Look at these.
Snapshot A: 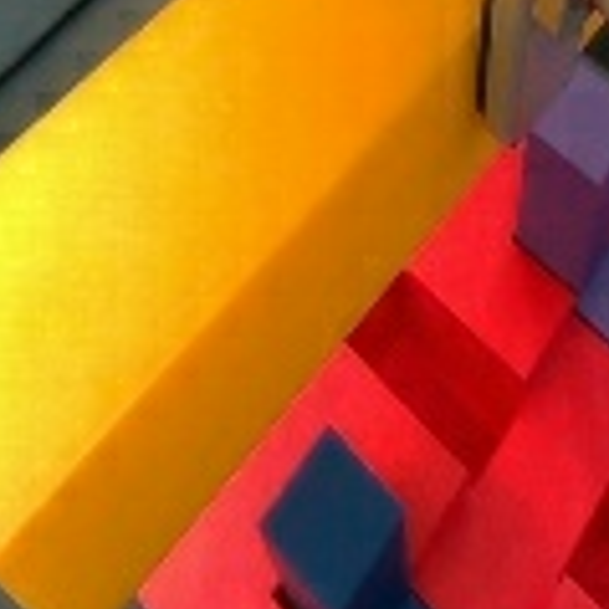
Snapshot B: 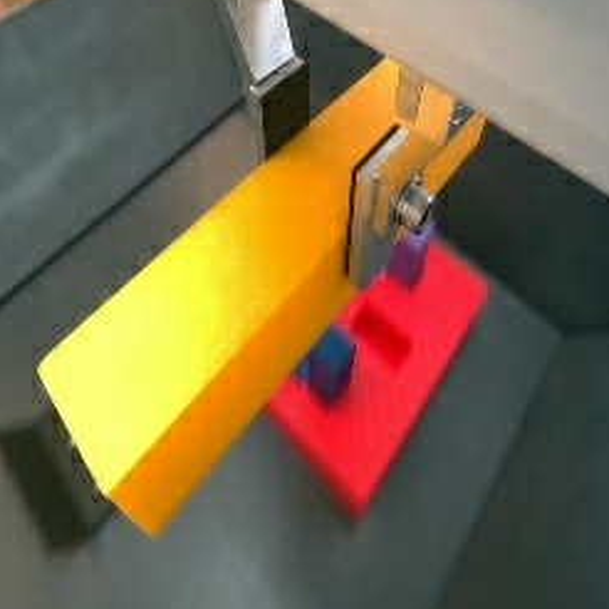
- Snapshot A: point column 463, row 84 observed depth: 4.8 in
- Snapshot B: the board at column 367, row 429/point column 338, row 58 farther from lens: point column 338, row 58
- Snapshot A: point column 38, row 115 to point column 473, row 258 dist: 10.1 in
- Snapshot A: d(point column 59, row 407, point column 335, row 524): 5.4 in
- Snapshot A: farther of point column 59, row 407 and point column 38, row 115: point column 38, row 115
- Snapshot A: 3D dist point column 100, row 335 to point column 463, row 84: 2.4 in
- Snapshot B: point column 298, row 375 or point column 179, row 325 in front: point column 179, row 325
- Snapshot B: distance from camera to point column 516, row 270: 18.4 in
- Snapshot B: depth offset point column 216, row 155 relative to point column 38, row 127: 3.8 in
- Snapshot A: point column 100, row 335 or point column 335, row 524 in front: point column 100, row 335
